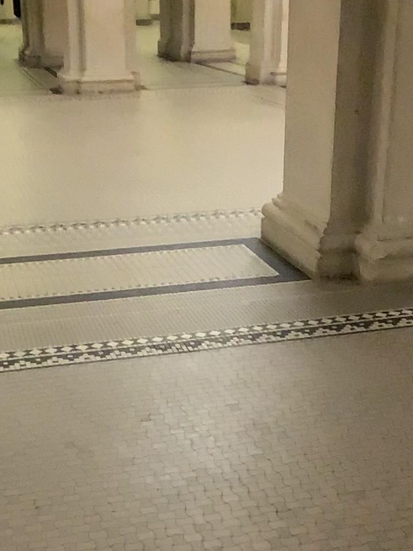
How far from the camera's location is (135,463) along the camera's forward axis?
272cm

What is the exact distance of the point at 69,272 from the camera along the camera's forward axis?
14.7 ft

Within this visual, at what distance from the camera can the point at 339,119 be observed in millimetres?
4378

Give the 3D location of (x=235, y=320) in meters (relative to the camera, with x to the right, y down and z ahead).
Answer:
(0.12, 0.19, 3.88)

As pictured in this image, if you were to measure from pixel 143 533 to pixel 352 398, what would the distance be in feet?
3.46

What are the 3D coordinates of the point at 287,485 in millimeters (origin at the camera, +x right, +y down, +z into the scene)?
(228, 593, 2610)

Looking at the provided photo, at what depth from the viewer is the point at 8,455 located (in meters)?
2.76

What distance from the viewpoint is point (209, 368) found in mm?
3410

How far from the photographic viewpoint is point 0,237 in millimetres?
4902

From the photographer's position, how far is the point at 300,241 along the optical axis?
457 cm

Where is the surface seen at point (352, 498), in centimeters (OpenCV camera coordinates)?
(40, 61, 255)

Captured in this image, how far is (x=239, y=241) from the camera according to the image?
195 inches

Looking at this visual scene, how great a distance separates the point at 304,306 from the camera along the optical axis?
13.3 ft
